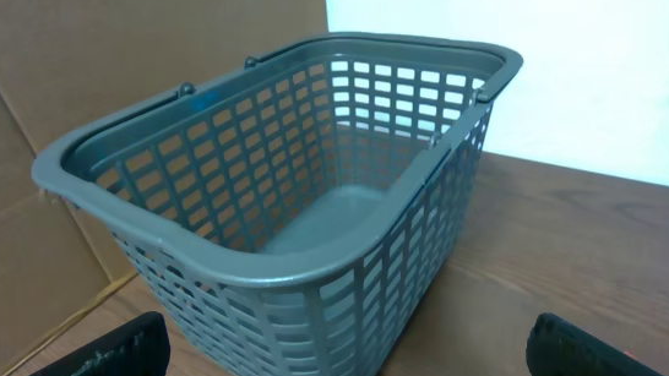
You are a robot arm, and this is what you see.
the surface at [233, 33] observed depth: 64.2 cm.
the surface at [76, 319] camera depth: 53.5 cm.
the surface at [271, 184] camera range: 55.8 cm.
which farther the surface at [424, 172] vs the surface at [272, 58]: The surface at [272, 58].
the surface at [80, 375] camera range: 6.8 cm.
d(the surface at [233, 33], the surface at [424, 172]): 50.7 cm.
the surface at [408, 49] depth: 52.5 cm.
